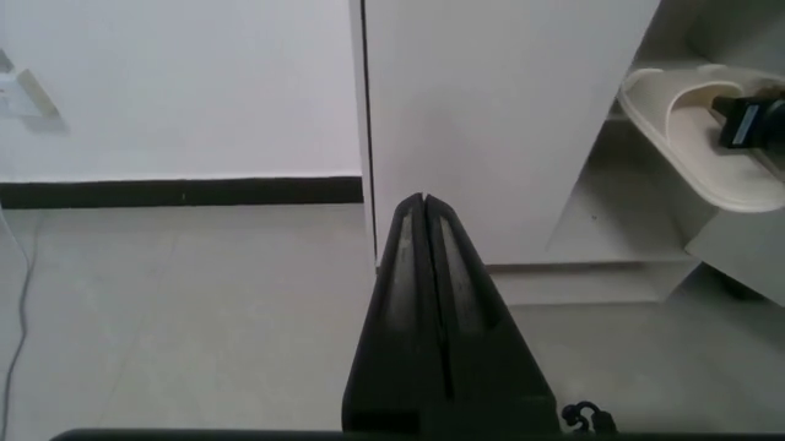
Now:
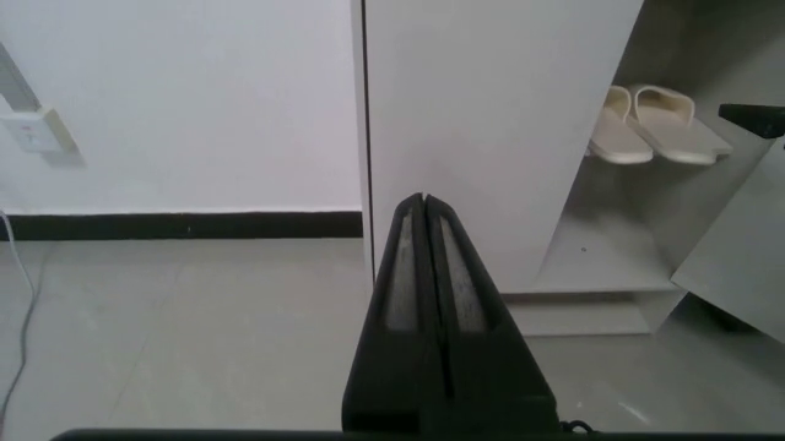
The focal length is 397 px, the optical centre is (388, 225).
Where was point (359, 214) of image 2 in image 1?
[360, 183]
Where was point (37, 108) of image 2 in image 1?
[9, 69]
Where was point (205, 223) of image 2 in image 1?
[200, 190]
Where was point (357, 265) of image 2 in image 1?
[359, 233]
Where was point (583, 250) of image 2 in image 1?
[594, 219]
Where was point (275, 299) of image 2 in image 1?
[275, 269]
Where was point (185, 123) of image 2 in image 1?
[172, 84]
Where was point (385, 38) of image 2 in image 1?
out of view
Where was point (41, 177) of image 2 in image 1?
[23, 143]
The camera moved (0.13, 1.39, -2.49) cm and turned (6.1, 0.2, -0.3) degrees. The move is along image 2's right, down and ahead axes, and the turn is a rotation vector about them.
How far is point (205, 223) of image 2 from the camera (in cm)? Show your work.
In image 1: (200, 190)
Lens distortion: small
Without the rotation = (200, 190) rotated by (-6.1, -0.2, 0.3) degrees = (199, 231)
Parallax in y = 231 - 223 = 8 px, too small to triangulate
Depth ≈ 67.0 cm
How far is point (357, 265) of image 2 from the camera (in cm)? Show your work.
In image 1: (359, 233)
Lens distortion: small
Without the rotation = (359, 233) rotated by (-6.1, -0.2, 0.3) degrees = (357, 275)
Parallax in y = 275 - 265 = 10 px
Pixels from centre = 275 - 225 = 50 px
Depth = (focal length · move down - pixels from centre · move ahead) / parallax = (397 · 1.39 - 50 · (-2.49)) / 10 = (551.83 - (-124.5)) / 10 = 676.33 / 10 = 67.6 cm
